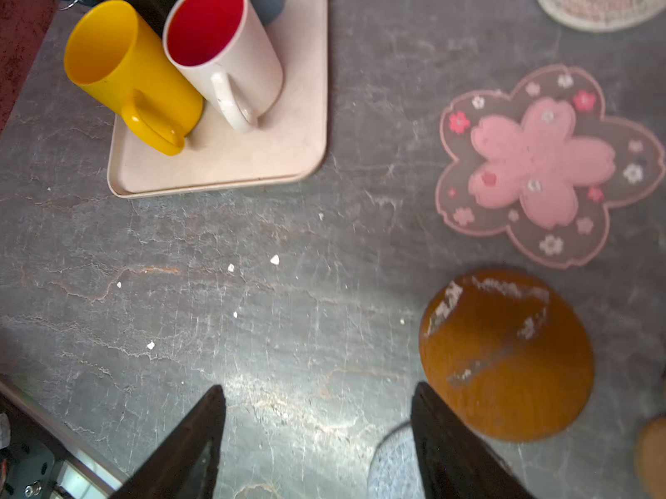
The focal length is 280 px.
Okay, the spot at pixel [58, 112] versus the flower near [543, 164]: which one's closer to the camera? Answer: the flower near [543, 164]
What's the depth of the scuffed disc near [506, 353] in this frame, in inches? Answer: 8.3 in
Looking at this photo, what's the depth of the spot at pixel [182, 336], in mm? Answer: 277 mm
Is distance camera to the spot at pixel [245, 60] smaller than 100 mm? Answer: nope
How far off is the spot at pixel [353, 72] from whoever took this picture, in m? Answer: 0.283 m
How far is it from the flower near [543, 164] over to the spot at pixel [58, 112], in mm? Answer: 594 mm
